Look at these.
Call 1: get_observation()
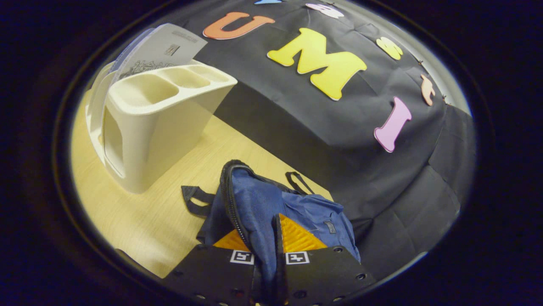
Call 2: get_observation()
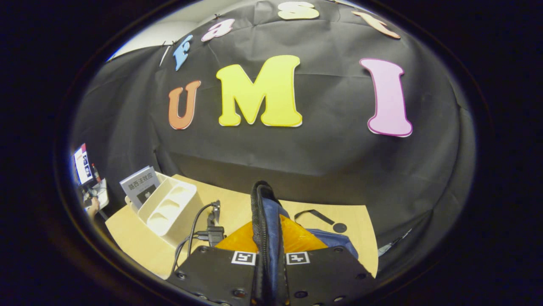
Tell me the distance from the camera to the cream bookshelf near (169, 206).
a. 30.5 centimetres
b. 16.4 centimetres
a.
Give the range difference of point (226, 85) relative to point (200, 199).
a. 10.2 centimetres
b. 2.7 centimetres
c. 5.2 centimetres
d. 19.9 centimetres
a.
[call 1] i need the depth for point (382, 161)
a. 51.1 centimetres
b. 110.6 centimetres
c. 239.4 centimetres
a.
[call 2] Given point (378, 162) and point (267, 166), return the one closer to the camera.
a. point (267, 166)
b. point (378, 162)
b.
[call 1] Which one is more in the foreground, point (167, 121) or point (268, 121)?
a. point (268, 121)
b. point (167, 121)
b.
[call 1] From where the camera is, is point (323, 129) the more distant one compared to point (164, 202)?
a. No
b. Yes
b.
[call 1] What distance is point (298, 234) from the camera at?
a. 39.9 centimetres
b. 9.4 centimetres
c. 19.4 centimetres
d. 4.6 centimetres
b.
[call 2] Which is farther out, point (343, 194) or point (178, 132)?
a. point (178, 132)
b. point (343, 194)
a.
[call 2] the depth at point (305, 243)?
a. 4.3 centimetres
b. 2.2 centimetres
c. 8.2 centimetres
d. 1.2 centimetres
c.
